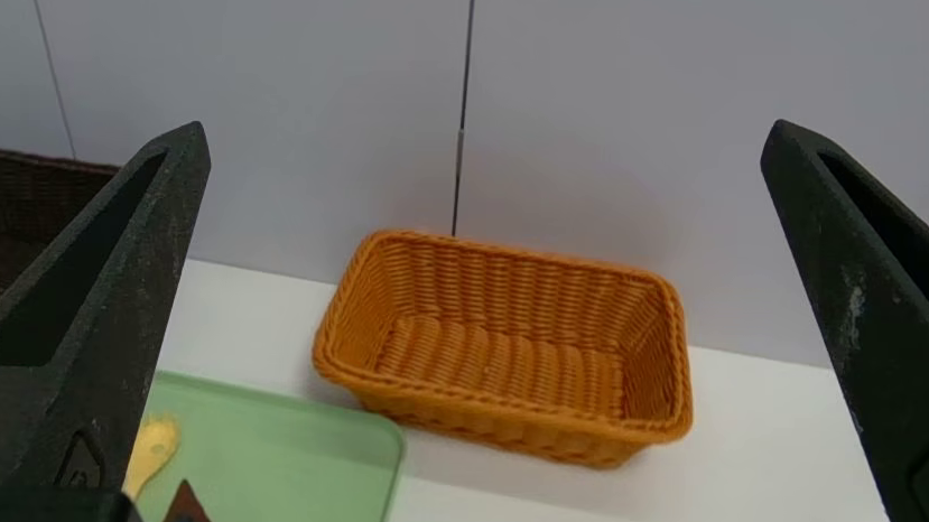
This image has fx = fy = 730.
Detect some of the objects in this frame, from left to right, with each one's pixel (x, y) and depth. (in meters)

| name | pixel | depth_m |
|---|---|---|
| yellow wooden spoon | [157, 439] | 0.574 |
| orange wicker basket | [554, 357] | 0.681 |

